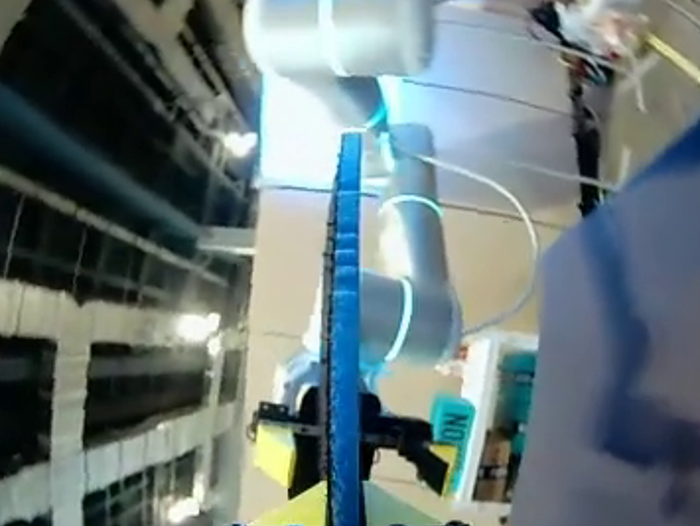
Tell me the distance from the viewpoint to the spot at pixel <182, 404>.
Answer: 7.07 m.
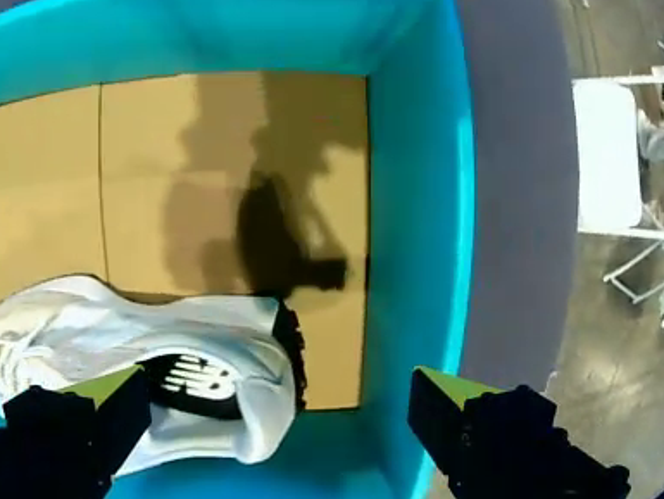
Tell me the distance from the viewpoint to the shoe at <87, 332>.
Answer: 0.19 m.
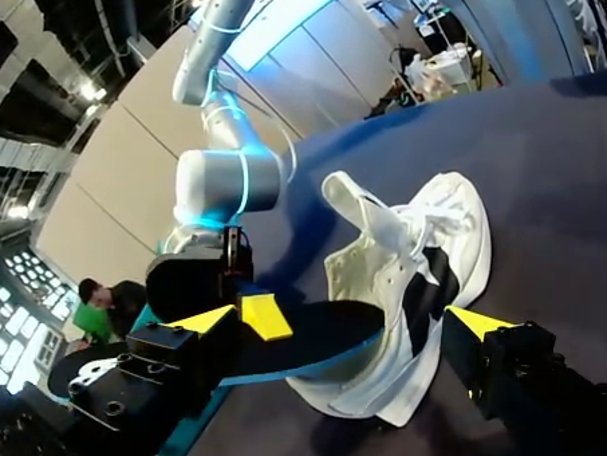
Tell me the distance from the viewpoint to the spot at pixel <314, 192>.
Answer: 0.67 m.
